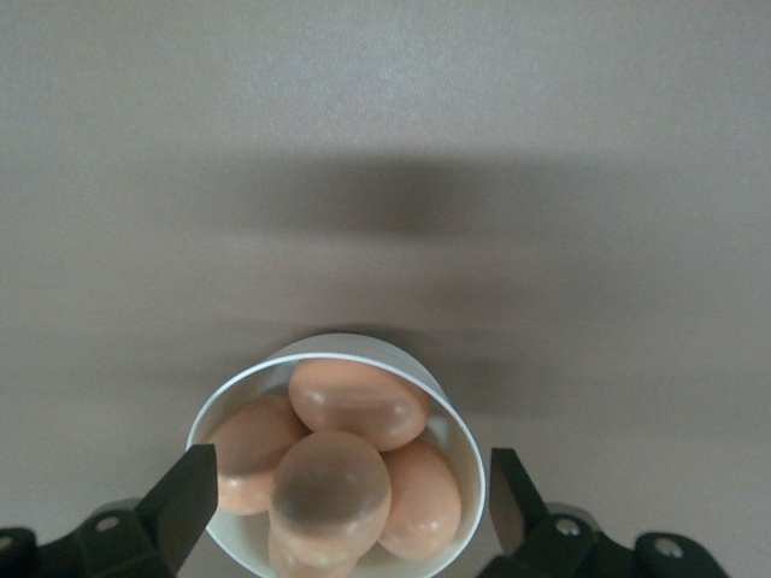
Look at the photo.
Question: Which word, right or left, makes 'the orange-brown egg at (253, 440) is not to the ___ of the gripper' true from the camera's view?
(A) left
(B) right
Answer: (B) right

Question: If the image is split into two equal columns numbered 0 and 1 from the left, which holds the white bowl at (239, 535), column 0 or column 1?
(A) column 1
(B) column 0
Answer: (B) column 0

